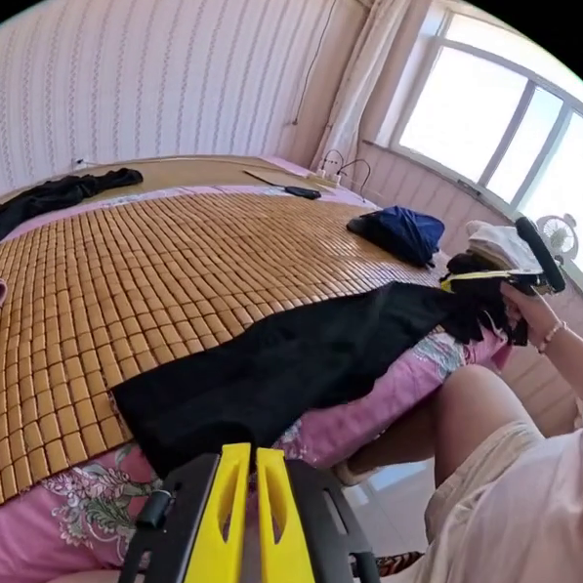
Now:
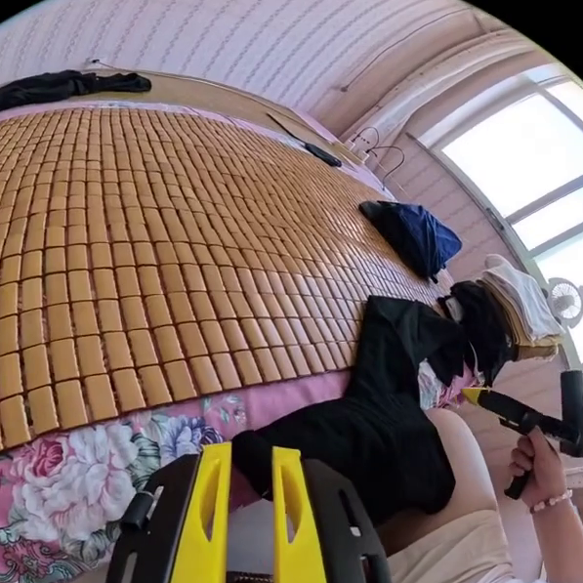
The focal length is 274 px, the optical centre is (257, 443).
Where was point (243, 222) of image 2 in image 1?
[262, 270]
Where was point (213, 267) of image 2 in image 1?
[253, 306]
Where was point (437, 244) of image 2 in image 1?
[421, 233]
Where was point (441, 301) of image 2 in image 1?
[443, 280]
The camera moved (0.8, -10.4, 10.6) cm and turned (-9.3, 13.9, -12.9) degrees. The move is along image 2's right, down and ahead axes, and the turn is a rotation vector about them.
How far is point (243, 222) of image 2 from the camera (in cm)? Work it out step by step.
Match in image 1: (262, 270)
Lens distortion: too large to triangulate
Depth by eye ≈ 37.5 cm
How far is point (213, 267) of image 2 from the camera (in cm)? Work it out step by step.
Match in image 1: (253, 306)
Lens distortion: too large to triangulate
Depth by eye ≈ 31.1 cm
